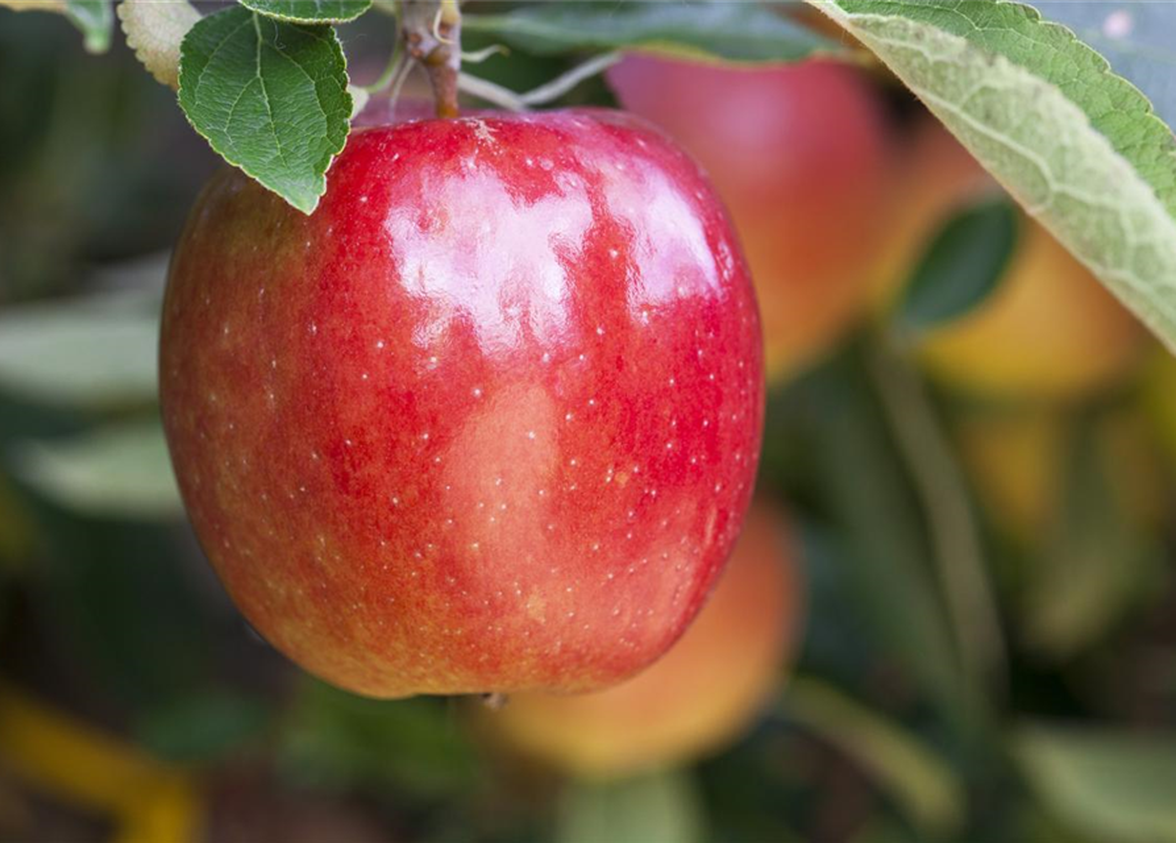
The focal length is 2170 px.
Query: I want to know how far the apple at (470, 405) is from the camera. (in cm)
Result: Around 27.6 centimetres
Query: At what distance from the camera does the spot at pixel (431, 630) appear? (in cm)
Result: Around 28.4 centimetres
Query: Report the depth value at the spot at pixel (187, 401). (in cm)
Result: Around 28.8 centimetres
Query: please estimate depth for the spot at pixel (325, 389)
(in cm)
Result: Around 27.5 centimetres
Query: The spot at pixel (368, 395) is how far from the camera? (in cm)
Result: Around 27.4 centimetres
